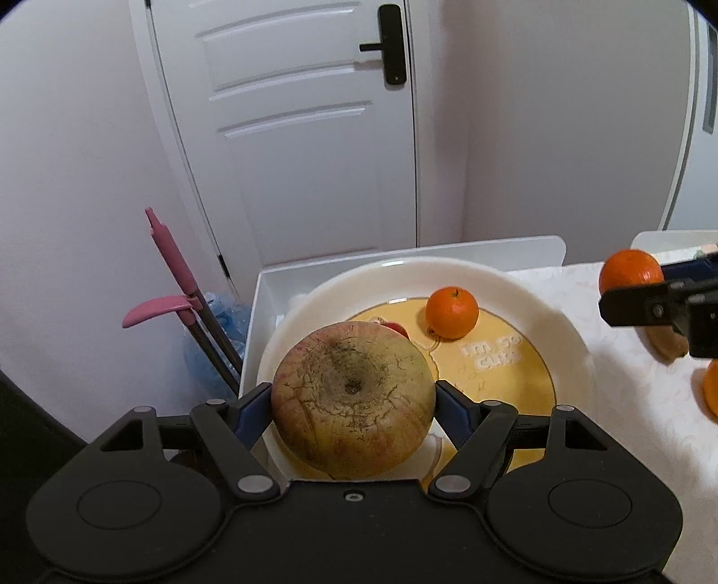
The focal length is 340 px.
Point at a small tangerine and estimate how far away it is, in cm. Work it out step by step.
Location: (452, 312)
Endpoints: (444, 287), (459, 339)
Apparent span = √((459 - 444)² + (339 - 287)²) = 54 px
Actual span ≈ 3.6 cm
Distance from the camera = focal length · actual span / apparent span = 340 · 3.6 / 54 = 22.7 cm
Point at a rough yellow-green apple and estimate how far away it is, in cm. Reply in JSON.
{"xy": [353, 400], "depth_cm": 12.1}
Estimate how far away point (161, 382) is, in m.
0.784
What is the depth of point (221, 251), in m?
1.197
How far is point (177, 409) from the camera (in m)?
0.841
